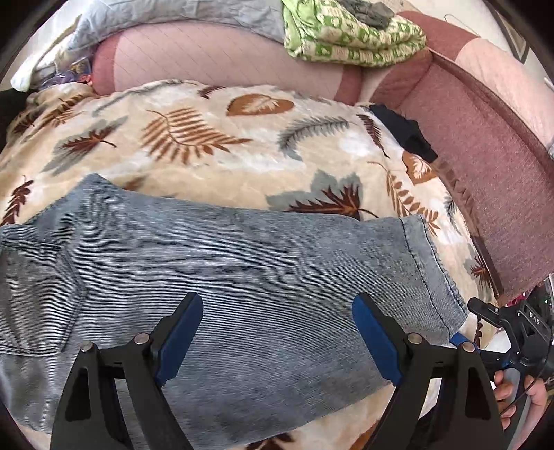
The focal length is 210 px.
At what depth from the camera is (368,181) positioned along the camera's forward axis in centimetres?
28.5

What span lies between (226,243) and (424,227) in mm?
263

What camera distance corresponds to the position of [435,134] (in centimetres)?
46.1

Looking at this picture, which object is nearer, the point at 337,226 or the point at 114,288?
the point at 114,288

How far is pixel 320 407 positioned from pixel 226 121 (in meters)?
0.37

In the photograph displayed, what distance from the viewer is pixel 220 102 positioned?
32.2cm

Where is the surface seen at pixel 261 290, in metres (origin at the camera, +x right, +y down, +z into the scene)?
(-0.012, 0.042, 0.167)

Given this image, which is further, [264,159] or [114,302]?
[264,159]

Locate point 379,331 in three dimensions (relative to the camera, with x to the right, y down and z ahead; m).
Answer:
(0.043, 0.039, 0.075)

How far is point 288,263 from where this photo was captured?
18.6 centimetres

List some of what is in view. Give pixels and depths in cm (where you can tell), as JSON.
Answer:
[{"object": "leaf-patterned blanket", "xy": [215, 138], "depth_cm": 25.8}, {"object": "back pocket", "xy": [35, 297]}, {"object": "leg hem", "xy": [429, 262], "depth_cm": 22.7}, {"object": "folded green patterned quilt", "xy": [350, 37]}, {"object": "grey sheet", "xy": [172, 17]}, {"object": "pink padded bolster", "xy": [215, 58]}]

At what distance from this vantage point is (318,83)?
1.518ft

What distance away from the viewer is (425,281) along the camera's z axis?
0.21 meters

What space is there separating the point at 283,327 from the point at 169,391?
0.10 metres

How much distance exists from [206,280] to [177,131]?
0.23 meters

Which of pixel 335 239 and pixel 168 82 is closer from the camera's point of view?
pixel 335 239

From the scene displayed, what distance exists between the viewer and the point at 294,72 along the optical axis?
42.5cm

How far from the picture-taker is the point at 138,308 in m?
0.13
